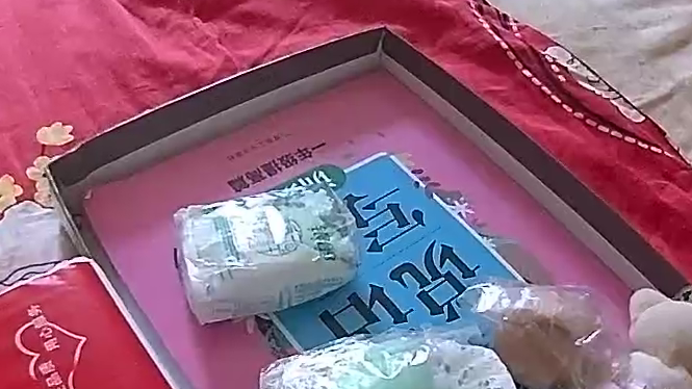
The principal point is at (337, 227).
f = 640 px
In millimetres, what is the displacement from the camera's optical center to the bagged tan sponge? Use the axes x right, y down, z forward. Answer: (85, 31, 254)
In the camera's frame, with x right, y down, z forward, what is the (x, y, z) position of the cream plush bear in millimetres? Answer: (142, 50, 247)
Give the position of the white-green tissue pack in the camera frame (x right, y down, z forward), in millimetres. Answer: (-30, 1, 273)
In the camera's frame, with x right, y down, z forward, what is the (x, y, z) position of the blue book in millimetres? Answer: (40, 1, 316)
